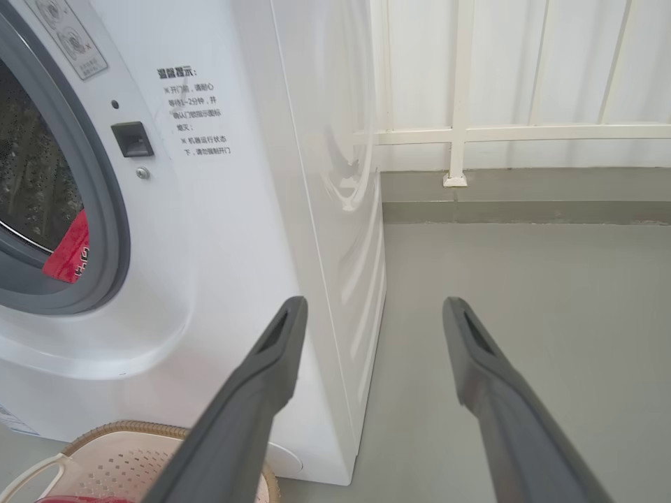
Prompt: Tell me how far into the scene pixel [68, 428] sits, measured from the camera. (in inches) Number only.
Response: 20.1

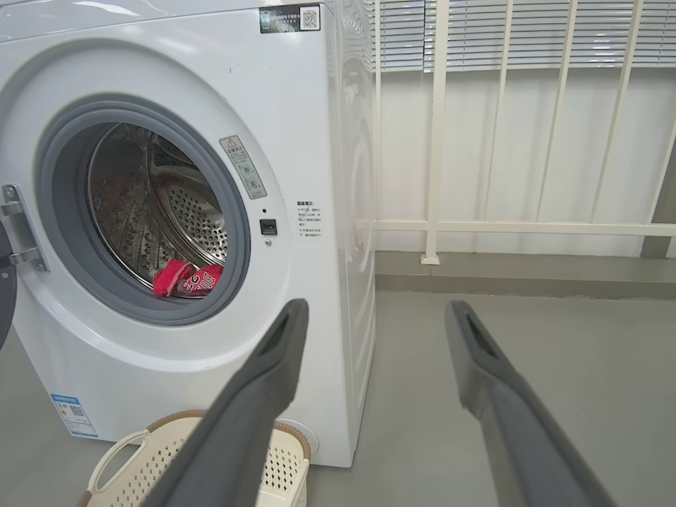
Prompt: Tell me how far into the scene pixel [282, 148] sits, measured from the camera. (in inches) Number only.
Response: 17.1

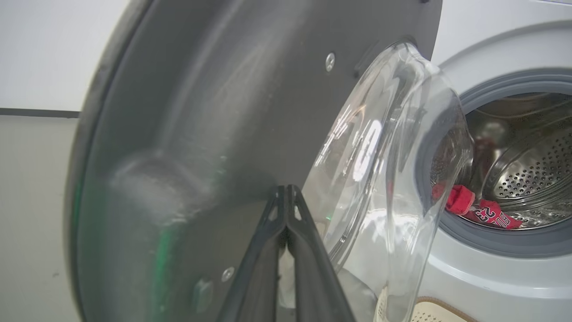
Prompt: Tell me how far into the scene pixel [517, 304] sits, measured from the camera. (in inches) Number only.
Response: 16.1

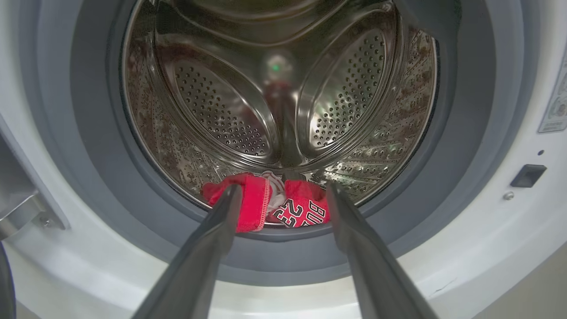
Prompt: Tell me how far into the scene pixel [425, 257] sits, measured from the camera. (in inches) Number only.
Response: 9.2

